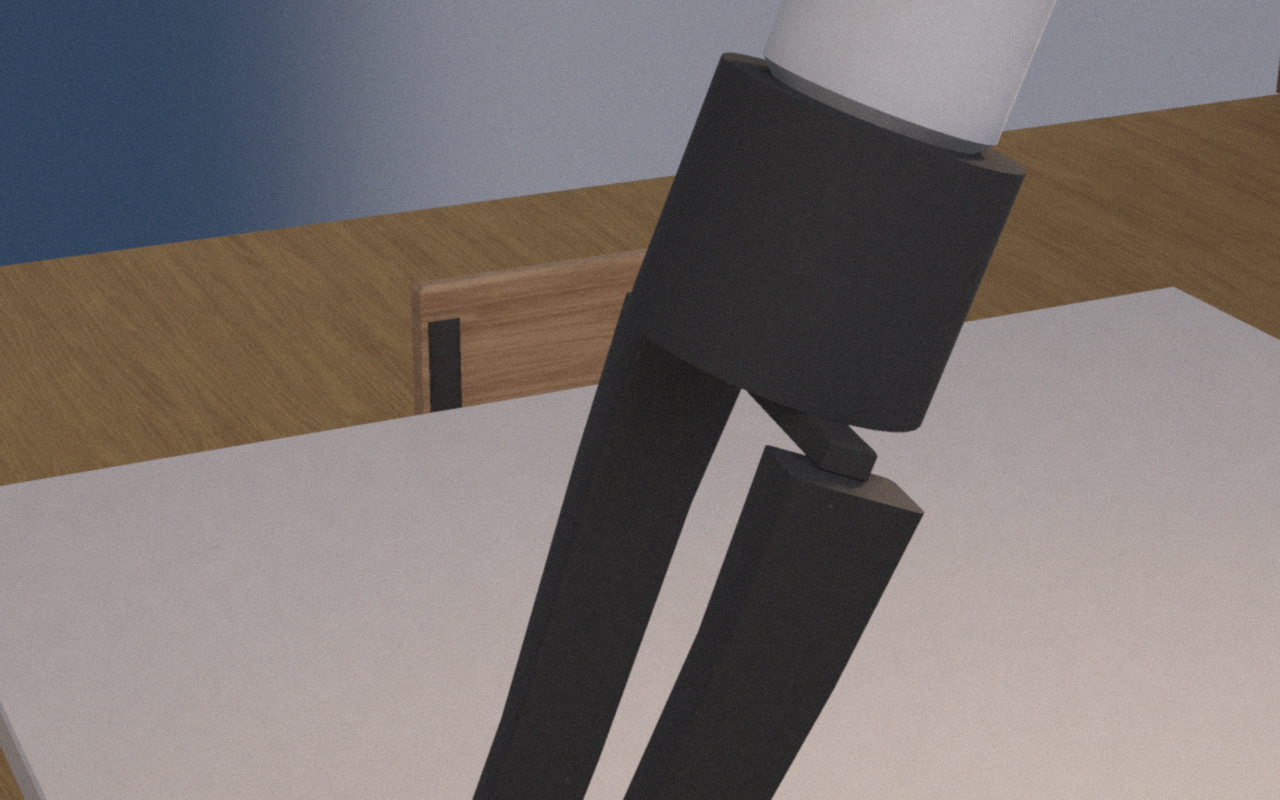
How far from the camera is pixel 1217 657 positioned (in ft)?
4.39

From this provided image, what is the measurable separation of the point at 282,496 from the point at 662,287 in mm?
1093

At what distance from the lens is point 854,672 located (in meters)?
1.32

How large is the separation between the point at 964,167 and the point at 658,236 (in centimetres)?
6.1

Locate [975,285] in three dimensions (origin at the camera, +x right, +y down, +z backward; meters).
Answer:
(0.063, -0.022, -0.463)

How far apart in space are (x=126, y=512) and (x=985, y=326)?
0.66 metres

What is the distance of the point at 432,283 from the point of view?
2.04 m

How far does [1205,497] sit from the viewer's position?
1533 mm

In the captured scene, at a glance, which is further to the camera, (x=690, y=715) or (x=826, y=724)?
(x=826, y=724)

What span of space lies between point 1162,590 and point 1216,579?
0.04 metres

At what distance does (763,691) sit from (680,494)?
89 mm

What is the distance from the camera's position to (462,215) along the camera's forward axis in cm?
495.2

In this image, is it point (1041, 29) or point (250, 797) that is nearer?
point (1041, 29)

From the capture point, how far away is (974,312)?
4.44 meters

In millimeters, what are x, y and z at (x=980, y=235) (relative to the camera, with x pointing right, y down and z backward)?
(63, -30, -454)

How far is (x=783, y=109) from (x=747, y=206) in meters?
0.02

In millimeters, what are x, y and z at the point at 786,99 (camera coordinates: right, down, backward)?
(26, -54, -443)

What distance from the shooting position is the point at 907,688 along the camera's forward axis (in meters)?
1.30

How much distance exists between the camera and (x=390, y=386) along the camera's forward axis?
409.9cm

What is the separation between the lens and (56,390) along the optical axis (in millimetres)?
4075

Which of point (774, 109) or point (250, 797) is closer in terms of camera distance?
point (774, 109)
